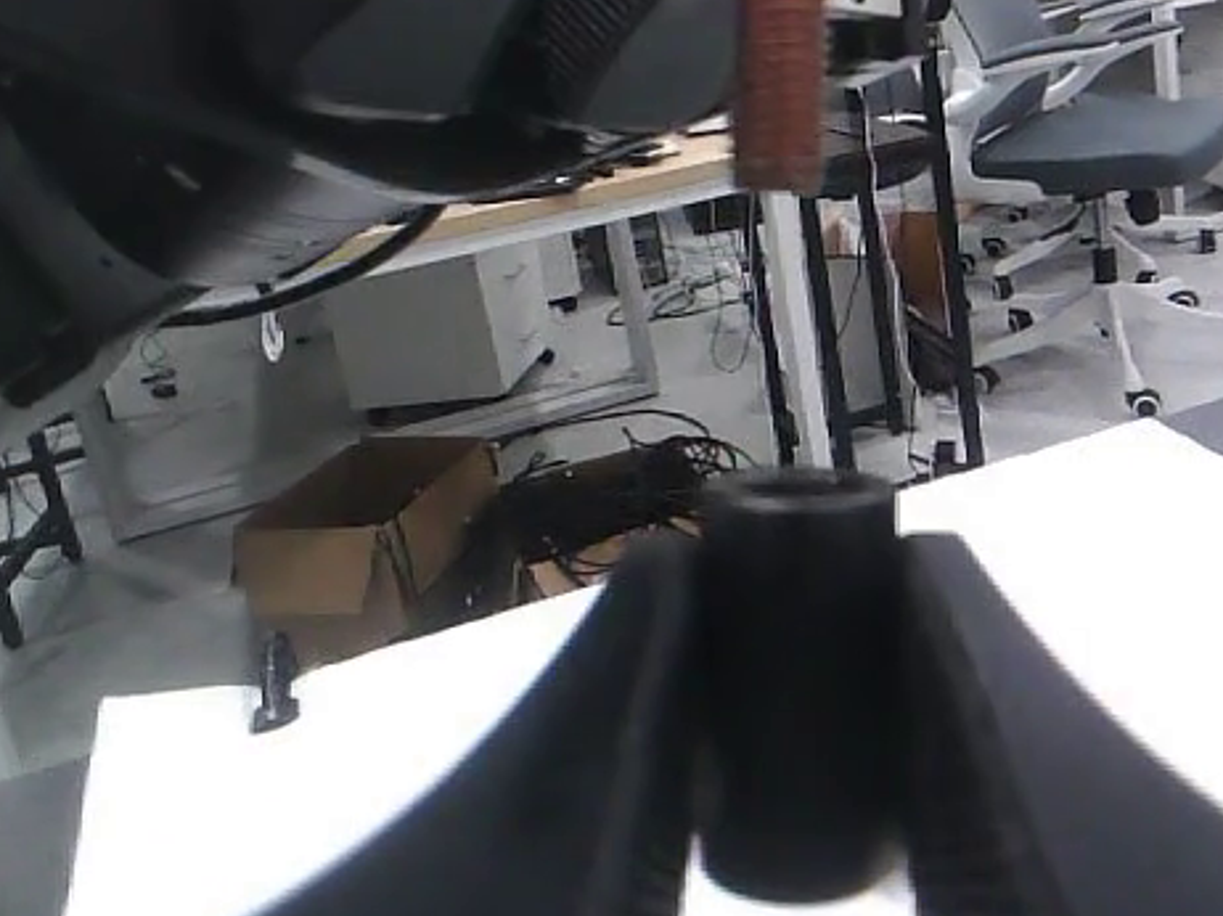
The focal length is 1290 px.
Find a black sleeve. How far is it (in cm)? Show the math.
Pixel: (798, 742)
Edge pixels: (796, 469), (802, 903)
Apparent size = √((802 − 796)² + (903 − 469)²) = 434 px
Physical size ≈ 3.4 cm
Depth = focal length × physical size / apparent size = 1290 × 3.4 / 434 = 10.1 cm
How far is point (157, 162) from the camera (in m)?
0.203
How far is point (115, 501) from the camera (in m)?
2.878
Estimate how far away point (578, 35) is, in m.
0.150
